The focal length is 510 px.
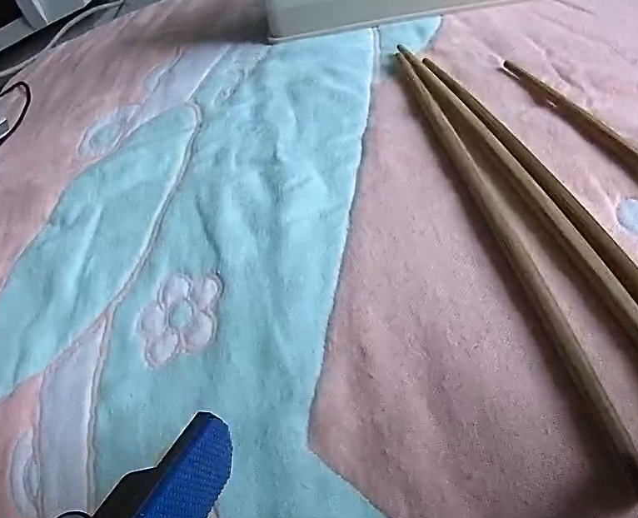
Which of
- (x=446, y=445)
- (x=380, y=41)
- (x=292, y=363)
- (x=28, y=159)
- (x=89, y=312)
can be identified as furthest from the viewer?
(x=28, y=159)

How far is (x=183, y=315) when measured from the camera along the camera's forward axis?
18.4cm

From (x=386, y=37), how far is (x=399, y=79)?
0.06 meters

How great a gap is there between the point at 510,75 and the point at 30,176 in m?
0.30

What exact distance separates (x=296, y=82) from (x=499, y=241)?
0.535ft

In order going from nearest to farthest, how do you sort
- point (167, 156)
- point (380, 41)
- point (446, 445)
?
point (446, 445) < point (167, 156) < point (380, 41)

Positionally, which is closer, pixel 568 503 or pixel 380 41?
pixel 568 503

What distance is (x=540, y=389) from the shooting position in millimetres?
128

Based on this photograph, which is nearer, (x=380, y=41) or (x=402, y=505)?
(x=402, y=505)

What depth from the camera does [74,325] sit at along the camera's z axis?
0.646 feet

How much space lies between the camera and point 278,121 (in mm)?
252

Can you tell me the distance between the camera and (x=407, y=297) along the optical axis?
16.2 cm

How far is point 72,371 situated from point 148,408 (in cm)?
4.5

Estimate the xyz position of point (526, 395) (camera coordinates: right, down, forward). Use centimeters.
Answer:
(5.5, 3.7, 12.8)

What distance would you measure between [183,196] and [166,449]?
12.0 cm

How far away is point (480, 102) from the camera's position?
0.22 m

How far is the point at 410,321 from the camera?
0.15 metres

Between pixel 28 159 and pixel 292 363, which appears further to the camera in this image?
pixel 28 159

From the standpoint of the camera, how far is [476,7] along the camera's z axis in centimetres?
29.8

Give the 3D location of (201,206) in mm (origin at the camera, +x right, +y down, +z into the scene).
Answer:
(-52, -23, 222)

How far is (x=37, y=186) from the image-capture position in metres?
0.29

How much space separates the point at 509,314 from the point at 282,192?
107 mm

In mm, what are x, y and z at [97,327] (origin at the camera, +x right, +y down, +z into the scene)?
(-91, 26, 193)
